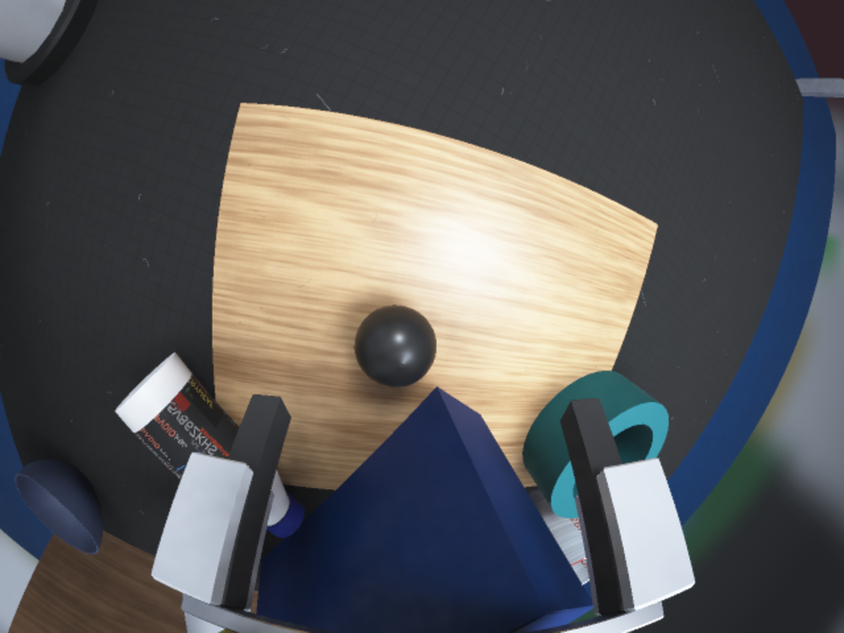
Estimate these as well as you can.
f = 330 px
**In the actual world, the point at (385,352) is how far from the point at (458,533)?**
82 millimeters.

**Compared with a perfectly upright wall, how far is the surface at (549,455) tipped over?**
0°.

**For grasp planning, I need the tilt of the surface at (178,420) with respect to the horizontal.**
47°.

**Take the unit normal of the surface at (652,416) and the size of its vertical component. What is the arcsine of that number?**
90°.

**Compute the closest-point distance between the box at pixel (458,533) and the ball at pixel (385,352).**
26 millimeters.

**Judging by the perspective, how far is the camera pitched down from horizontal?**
68°.

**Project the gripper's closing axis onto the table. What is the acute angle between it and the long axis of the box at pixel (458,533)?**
49°.

